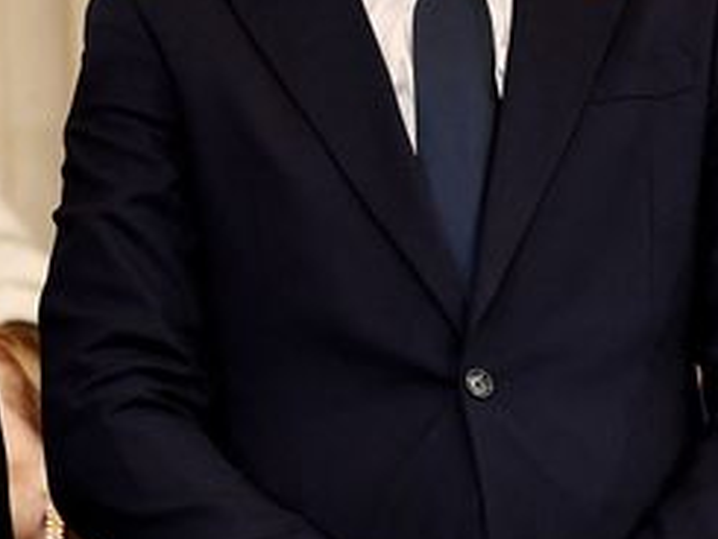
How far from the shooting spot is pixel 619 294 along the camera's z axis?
3.17 metres

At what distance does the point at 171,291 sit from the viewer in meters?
3.21

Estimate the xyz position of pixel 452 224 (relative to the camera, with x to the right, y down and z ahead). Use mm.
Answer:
(80, -39, 3207)

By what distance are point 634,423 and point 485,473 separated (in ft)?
0.50

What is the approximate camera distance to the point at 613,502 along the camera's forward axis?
10.2 feet

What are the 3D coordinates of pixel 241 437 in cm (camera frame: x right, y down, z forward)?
(-10, 14, 318)

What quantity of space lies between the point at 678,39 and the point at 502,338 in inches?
14.0

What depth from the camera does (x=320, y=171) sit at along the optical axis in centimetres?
320

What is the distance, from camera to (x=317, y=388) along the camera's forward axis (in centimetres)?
315

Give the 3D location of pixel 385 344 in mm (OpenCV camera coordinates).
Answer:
(22, 62, 3130)

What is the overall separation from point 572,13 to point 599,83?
3.1 inches

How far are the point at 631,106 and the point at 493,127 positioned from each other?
0.40ft

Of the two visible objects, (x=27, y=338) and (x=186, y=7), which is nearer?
(x=186, y=7)

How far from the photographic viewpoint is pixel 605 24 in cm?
330

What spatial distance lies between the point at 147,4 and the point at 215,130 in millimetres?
155

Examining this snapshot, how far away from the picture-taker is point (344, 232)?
125 inches

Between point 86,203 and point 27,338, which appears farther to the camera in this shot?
point 27,338

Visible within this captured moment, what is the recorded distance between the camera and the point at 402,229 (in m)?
3.16

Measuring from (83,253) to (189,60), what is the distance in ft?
0.67

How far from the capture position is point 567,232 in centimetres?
318

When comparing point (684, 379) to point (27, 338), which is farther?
point (27, 338)
